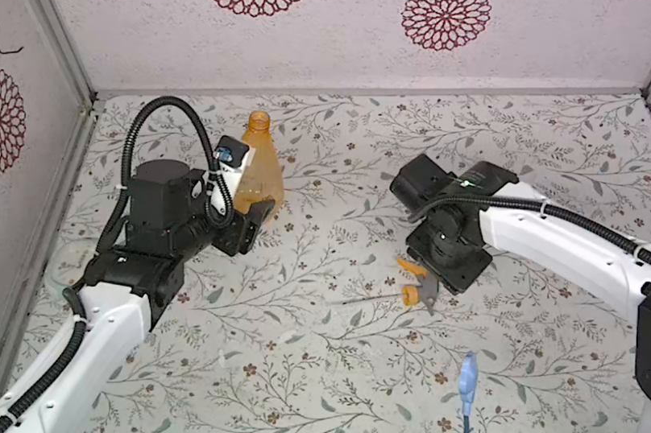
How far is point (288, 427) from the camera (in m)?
0.83
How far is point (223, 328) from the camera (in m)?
0.92
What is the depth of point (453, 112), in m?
1.21
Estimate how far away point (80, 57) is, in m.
1.20
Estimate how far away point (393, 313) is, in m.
0.94
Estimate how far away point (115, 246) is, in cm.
64.6
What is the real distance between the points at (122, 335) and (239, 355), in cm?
38.0
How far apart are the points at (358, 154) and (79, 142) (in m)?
0.56
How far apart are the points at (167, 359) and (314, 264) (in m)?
0.27
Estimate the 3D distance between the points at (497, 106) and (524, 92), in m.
0.07
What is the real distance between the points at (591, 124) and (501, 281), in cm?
41.7
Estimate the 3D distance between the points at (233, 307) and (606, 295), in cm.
59.2
